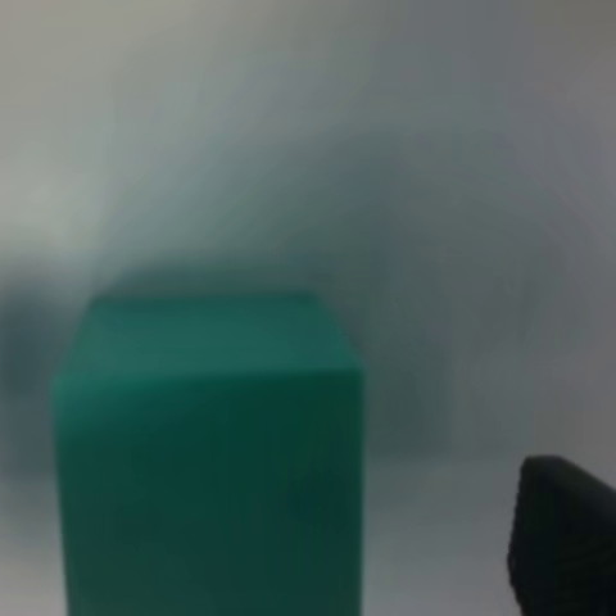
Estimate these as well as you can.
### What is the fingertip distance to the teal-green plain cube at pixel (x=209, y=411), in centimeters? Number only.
2.4

